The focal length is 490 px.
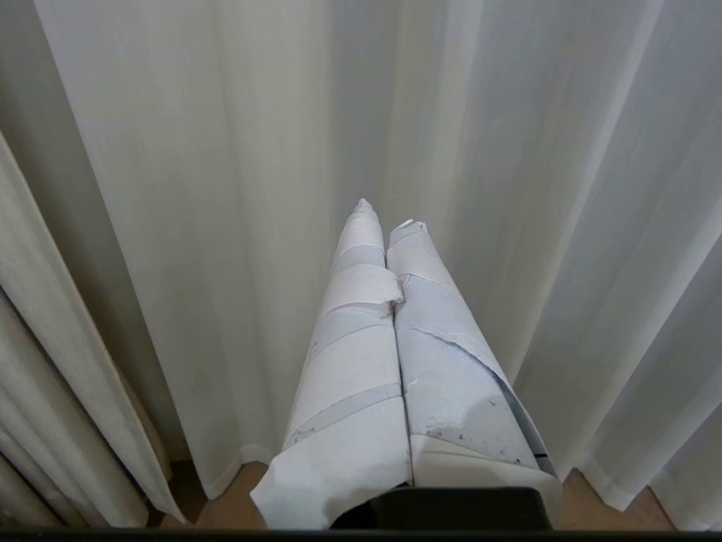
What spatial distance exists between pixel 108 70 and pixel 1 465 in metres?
0.747

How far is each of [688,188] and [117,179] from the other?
695 mm

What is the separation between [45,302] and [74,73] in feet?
0.991

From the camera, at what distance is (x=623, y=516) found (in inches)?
44.56

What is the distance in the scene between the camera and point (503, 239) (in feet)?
2.280

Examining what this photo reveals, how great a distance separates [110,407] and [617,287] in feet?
2.670

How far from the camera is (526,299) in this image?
2.458ft

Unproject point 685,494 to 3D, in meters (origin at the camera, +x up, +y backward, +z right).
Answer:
(-0.492, -1.091, 0.714)

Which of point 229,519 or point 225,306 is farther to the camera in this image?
point 229,519

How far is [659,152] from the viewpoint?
61.1cm

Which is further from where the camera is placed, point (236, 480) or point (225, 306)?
point (236, 480)

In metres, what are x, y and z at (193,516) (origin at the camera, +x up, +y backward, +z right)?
(-0.563, -1.098, -0.385)

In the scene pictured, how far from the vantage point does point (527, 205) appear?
2.143ft

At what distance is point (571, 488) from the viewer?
116.2cm

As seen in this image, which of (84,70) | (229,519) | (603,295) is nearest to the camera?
(84,70)

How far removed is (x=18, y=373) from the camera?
670 mm

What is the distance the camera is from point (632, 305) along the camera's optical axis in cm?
72.4

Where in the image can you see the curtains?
[221, 226]
